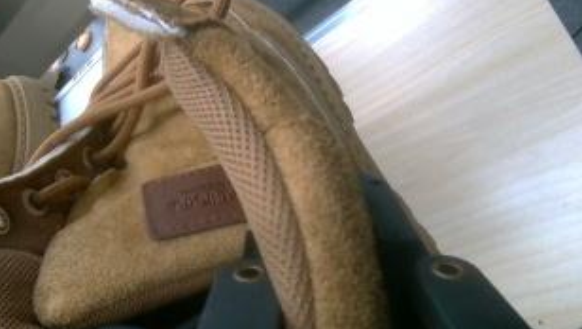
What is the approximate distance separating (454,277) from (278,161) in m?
0.036

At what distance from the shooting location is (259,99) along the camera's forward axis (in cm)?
7.2

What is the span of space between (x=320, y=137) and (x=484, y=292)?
0.121 ft

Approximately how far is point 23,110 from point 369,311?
15.90 inches

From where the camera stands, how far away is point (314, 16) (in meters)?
1.374

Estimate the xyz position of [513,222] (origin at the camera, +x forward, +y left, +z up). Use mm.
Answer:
(285, -155, -40)

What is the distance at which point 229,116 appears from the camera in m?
0.073

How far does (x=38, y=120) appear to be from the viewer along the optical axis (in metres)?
0.386

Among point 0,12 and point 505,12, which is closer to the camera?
point 505,12

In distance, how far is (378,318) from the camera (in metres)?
0.066

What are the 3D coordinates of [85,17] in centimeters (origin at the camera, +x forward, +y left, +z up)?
(158.8, 79.0, 56.4)

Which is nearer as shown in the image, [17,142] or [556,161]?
[556,161]

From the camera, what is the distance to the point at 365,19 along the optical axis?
1.363 feet

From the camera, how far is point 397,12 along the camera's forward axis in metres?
0.392

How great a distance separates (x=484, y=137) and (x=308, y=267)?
0.287 meters

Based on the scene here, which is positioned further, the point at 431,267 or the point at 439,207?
the point at 439,207

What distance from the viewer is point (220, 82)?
0.240ft

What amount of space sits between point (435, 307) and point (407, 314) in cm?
1.0

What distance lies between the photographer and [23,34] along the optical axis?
1521 mm

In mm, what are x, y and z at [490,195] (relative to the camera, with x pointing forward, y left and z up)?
(299, -145, -23)

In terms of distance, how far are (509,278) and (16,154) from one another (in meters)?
0.403

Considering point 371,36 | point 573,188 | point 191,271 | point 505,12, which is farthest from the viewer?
point 371,36

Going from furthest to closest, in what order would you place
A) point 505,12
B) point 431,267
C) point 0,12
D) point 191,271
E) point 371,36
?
point 0,12 > point 371,36 > point 505,12 > point 191,271 > point 431,267
